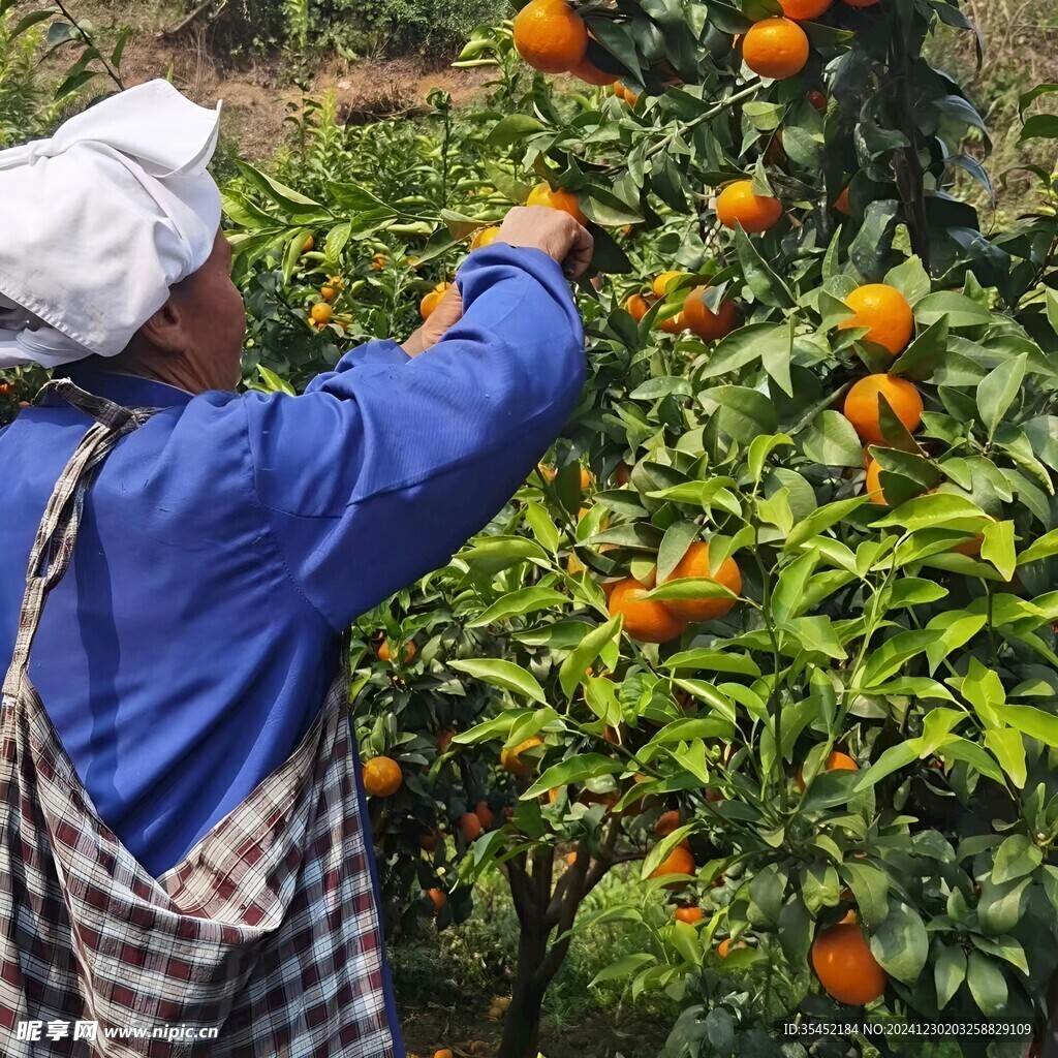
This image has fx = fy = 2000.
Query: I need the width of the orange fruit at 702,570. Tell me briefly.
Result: 0.07 m, roughly.
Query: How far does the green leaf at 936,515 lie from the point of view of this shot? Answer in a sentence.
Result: It's roughly 1.73 m from the lens.
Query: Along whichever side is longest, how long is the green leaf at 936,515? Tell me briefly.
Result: around 0.10 m
